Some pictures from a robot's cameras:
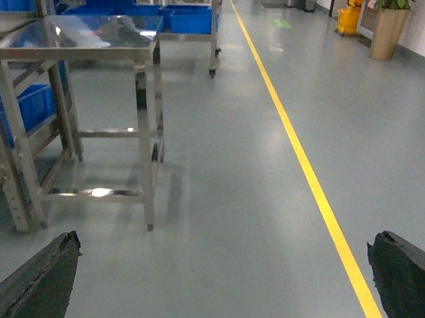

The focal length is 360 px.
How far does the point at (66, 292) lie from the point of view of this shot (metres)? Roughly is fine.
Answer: 0.1 metres
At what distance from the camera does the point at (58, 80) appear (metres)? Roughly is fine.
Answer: 1.8 metres
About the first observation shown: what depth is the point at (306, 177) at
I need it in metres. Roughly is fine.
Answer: 2.0 metres
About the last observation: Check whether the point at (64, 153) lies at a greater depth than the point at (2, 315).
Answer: Yes
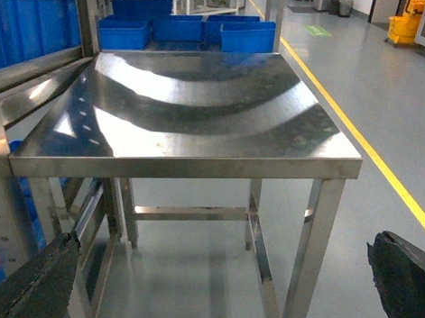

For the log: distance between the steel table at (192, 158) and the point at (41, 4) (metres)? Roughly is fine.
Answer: 0.6 metres
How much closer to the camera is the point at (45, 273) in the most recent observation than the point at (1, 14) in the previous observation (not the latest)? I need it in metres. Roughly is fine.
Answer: 1.2 metres
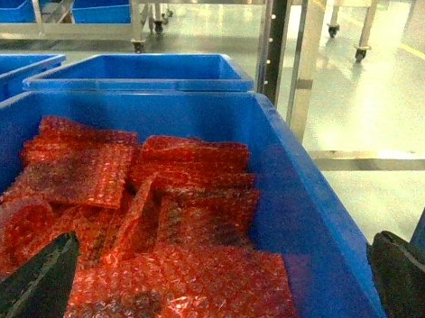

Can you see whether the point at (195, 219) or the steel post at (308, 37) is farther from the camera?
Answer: The steel post at (308, 37)
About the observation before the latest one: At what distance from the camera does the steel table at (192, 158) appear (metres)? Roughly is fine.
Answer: 0.5 metres
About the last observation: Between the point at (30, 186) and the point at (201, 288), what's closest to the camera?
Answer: The point at (201, 288)
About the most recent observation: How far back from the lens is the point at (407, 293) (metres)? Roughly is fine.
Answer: 0.1 metres
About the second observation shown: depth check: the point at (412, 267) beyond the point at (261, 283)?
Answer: No
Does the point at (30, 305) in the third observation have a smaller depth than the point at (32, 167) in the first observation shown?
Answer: Yes
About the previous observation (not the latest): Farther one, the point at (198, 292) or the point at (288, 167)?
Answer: The point at (198, 292)
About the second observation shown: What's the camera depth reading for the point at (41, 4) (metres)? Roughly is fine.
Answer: 0.9 metres
